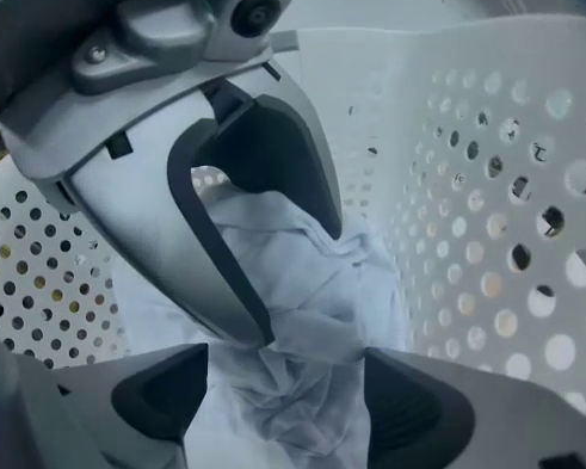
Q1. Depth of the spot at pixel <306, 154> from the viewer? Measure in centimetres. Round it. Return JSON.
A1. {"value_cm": 10}

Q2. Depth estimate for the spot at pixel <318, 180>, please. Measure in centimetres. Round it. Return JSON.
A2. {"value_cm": 10}

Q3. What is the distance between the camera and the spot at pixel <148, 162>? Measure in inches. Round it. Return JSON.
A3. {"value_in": 2}

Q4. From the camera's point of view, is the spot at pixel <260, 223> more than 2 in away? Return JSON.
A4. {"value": true}

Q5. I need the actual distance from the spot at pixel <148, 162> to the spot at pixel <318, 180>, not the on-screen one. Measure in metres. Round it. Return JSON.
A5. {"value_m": 0.08}

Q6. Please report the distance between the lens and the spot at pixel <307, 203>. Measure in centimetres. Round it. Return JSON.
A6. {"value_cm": 11}

